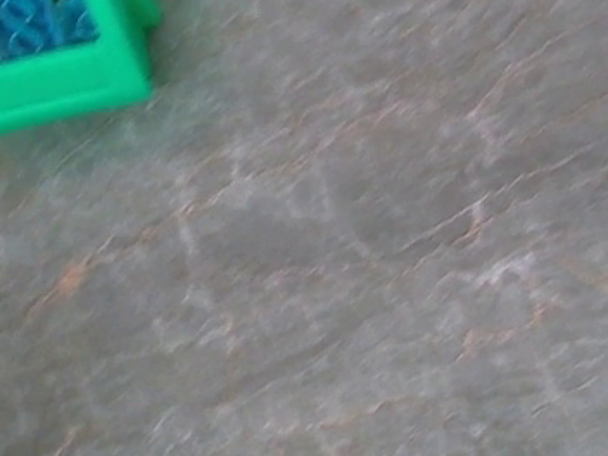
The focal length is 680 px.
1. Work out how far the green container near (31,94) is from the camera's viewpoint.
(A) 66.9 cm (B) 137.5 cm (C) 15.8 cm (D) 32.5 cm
(D)
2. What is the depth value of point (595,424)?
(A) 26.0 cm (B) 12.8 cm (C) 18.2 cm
(A)
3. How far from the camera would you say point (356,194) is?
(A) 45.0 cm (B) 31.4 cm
(B)
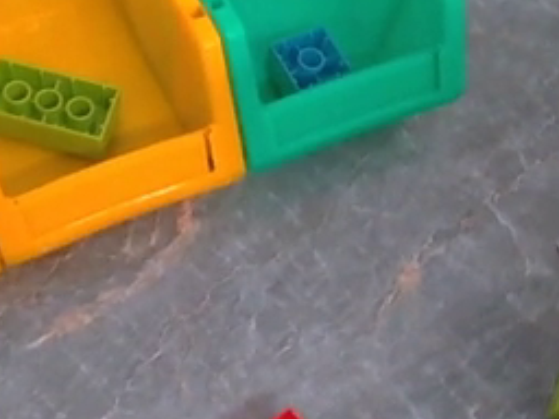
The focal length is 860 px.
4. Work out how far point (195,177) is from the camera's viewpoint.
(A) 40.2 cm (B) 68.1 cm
(A)
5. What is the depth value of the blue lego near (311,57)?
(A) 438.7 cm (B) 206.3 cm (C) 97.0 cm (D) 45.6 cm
(D)
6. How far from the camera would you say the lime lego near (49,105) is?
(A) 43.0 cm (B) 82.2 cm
(A)
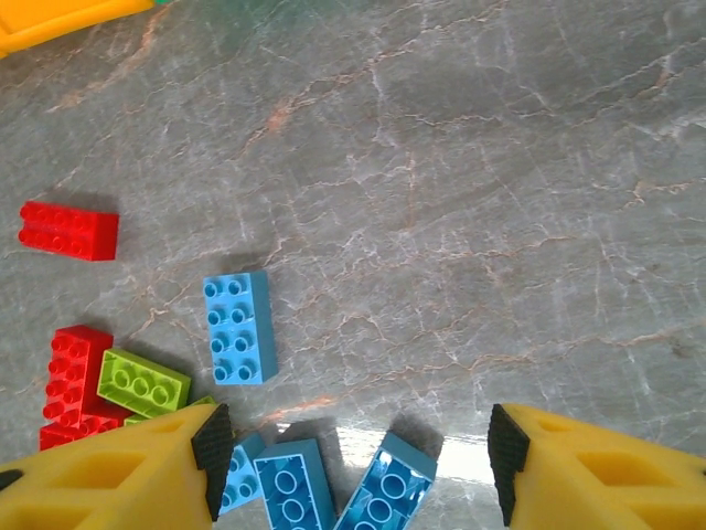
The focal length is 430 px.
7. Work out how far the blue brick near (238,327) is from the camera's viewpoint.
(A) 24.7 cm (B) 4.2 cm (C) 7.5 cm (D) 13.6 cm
(A)
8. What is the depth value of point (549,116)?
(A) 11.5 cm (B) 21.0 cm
(B)
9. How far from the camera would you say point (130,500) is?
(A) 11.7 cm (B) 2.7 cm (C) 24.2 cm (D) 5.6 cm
(D)
